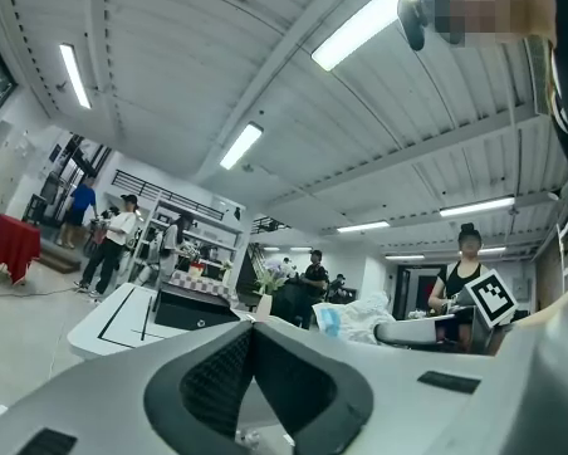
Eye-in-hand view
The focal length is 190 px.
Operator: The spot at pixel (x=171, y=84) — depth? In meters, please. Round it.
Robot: approx. 1.82 m
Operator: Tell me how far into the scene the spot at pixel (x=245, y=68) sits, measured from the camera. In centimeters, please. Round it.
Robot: approx. 162 cm
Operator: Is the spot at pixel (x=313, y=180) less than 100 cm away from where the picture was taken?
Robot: nope
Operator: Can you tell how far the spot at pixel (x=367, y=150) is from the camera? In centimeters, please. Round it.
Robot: approx. 250 cm
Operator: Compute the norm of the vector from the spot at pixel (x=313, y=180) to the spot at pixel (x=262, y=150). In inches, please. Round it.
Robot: approx. 45 in
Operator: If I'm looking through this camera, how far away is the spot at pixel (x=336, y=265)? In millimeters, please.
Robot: approx. 5357 mm
